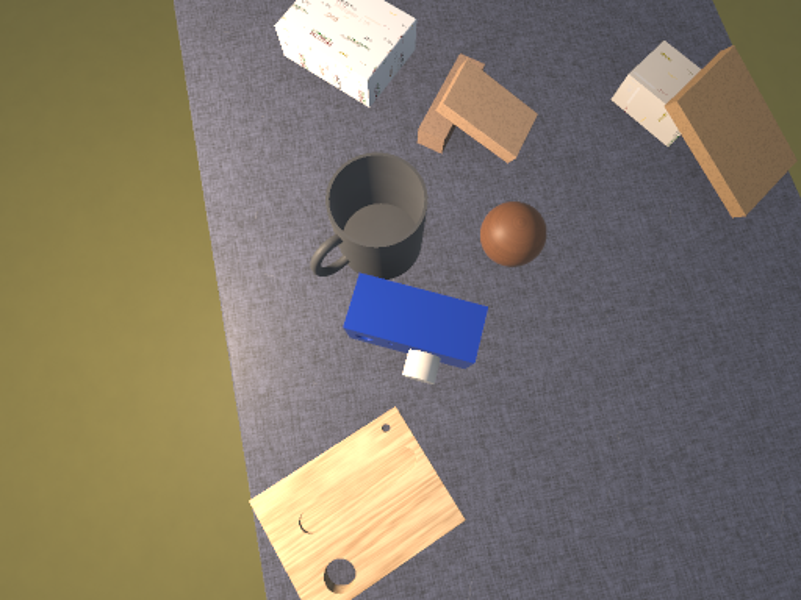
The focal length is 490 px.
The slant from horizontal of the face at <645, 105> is 90 degrees.
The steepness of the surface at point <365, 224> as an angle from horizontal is 0 degrees.
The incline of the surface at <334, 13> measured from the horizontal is 0 degrees.
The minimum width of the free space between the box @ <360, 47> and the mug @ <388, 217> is 0.119 m.
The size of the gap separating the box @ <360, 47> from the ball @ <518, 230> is 0.192 m.
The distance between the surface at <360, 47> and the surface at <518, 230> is 0.268 m.
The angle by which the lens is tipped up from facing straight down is 13 degrees.
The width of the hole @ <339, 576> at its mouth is 0.029 m.
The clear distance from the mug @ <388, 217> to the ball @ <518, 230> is 0.058 m.
